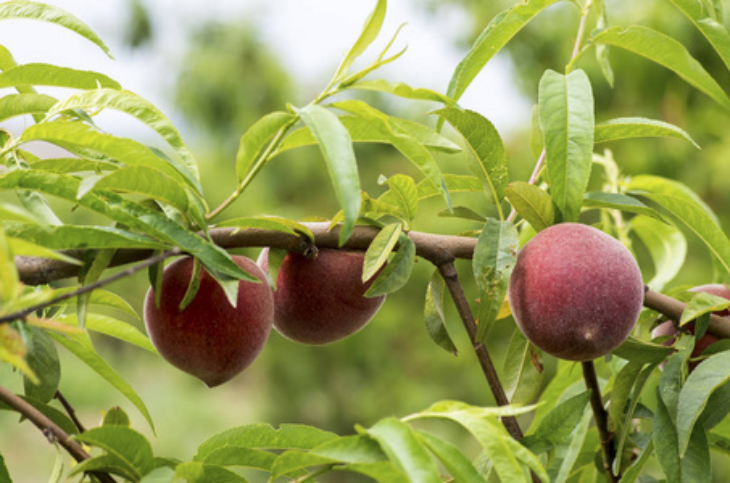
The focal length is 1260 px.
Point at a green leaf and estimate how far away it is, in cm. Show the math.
Pixel: (105, 147)
Endpoints: (29, 126), (197, 181)
Apparent span = sqrt((197 - 29)^2 + (181 - 126)^2) = 177 px
Physical span: about 8.4 cm
Distance from the camera = focal length * physical span / apparent span = 1260 * 8.4 / 177 = 59.8 cm
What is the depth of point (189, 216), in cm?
63.0
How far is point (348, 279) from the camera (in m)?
0.70
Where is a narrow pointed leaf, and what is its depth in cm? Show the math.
Pixel: (568, 137)
Endpoints: (564, 76), (571, 221)
Apparent span = sqrt((571 - 564)^2 + (221 - 76)^2) = 145 px
Physical span: about 7.6 cm
Distance from the camera = focal length * physical span / apparent span = 1260 * 7.6 / 145 = 66.0 cm
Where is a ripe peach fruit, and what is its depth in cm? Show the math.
Pixel: (576, 292)
Endpoints: (545, 229), (606, 353)
Apparent span = sqrt((606 - 545)^2 + (353 - 229)^2) = 138 px
Physical span: about 7.1 cm
Distance from the camera = focal length * physical span / apparent span = 1260 * 7.1 / 138 = 64.8 cm
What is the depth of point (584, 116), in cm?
65.7
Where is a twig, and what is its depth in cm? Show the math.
Pixel: (479, 345)
Endpoints: (445, 263), (518, 438)
Apparent span = sqrt((518 - 445)^2 + (438 - 263)^2) = 190 px
Physical span: about 10.2 cm
Distance from the camera = focal length * physical span / apparent span = 1260 * 10.2 / 190 = 67.6 cm
